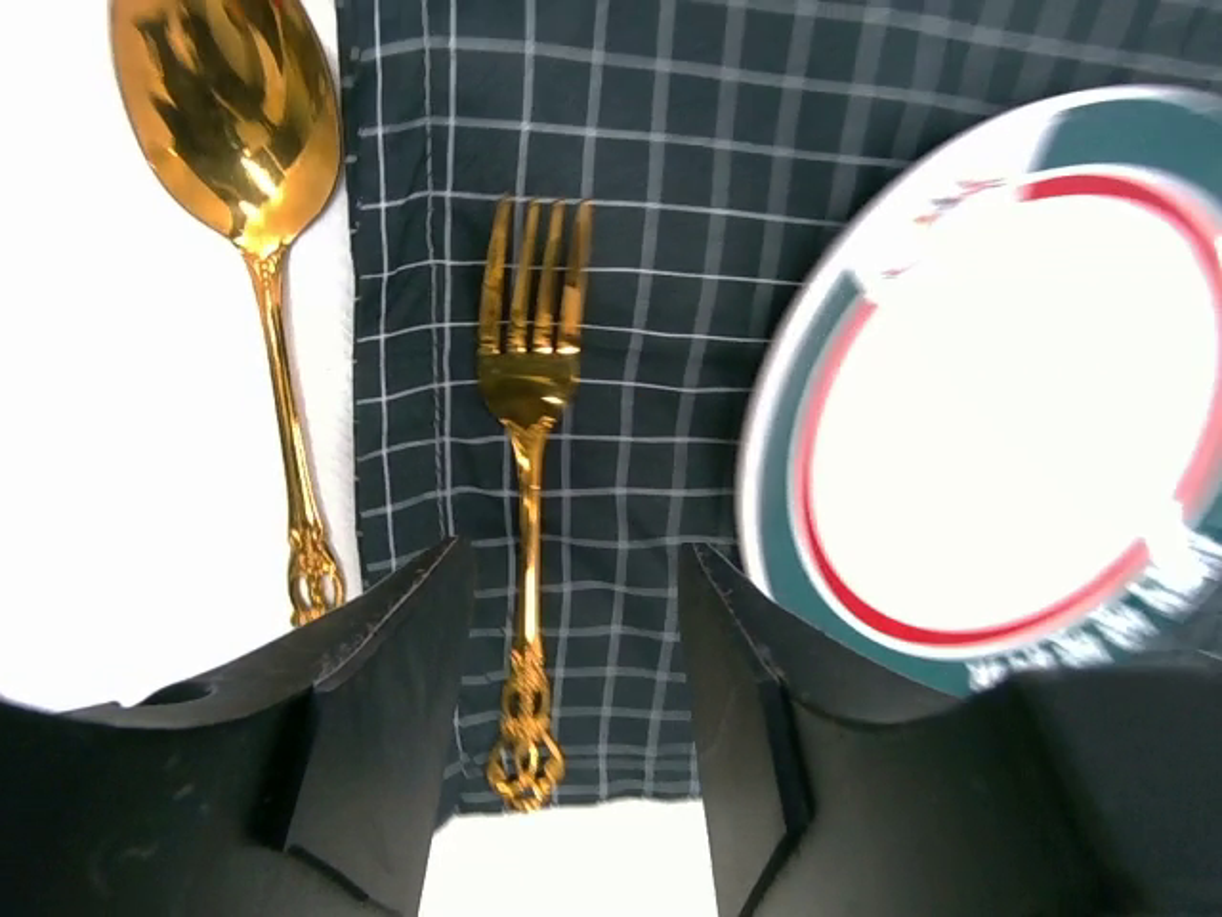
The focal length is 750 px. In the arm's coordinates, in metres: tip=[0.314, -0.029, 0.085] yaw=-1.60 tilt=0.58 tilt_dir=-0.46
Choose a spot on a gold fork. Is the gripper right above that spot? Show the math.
Gold fork: pixel (526, 480)
Spot straight below the gripper: (523, 451)
Offset right in the image ~ 0.000 m
Offset up in the image ~ -0.008 m
Image right, in the arm's axes = (cos(yaw), sin(yaw)) = (cos(-1.60), sin(-1.60)) = (-0.029, -1.000)
Image up, in the arm's axes = (-sin(yaw), cos(yaw)) = (1.000, -0.029)
Move = offset right * image right + offset up * image up = 0.000 * (-0.029, -1.000) + (-0.008) * (1.000, -0.029) = (-0.008, 0.000) m
Target = tip + move = (0.314, -0.029) + (-0.008, 0.000) = (0.306, -0.029) m
Distance to move = sqrt((-0.008)**2 + 0.000**2) = 0.008 m
Lined up (within 0.02 m)? 0.008 < 0.02, so yes
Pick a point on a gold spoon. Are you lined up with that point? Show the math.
Gold spoon: pixel (270, 251)
Spot straight below the gripper: (523, 451)
Offset right in the image ~ -0.059 m
Offset up in the image ~ 0.055 m
Image right, in the arm's axes = (cos(yaw), sin(yaw)) = (cos(-1.60), sin(-1.60)) = (-0.029, -1.000)
Image up, in the arm's axes = (-sin(yaw), cos(yaw)) = (1.000, -0.029)
Move = offset right * image right + offset up * image up = -0.059 * (-0.029, -1.000) + 0.055 * (1.000, -0.029) = (0.057, 0.057) m
Target = tip + move = (0.314, -0.029) + (0.057, 0.057) = (0.371, 0.028) m
Distance to move = sqrt(0.057**2 + 0.057**2) = 0.081 m
Lined up (within 0.02 m)? 0.081 >= 0.02, so no
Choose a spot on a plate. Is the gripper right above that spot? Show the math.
Plate: pixel (1012, 365)
Spot straight below the gripper: (523, 451)
Offset right in the image ~ 0.153 m
Offset up in the image ~ 0.018 m
Image right, in the arm's axes = (cos(yaw), sin(yaw)) = (cos(-1.60), sin(-1.60)) = (-0.029, -1.000)
Image up, in the arm's axes = (-sin(yaw), cos(yaw)) = (1.000, -0.029)
Move = offset right * image right + offset up * image up = 0.153 * (-0.029, -1.000) + 0.018 * (1.000, -0.029) = (0.014, -0.154) m
Target = tip + move = (0.314, -0.029) + (0.014, -0.154) = (0.328, -0.183) m
Distance to move = sqrt(0.014**2 + (-0.154)**2) = 0.155 m
Lined up (within 0.02 m)? 0.155 >= 0.02, so no
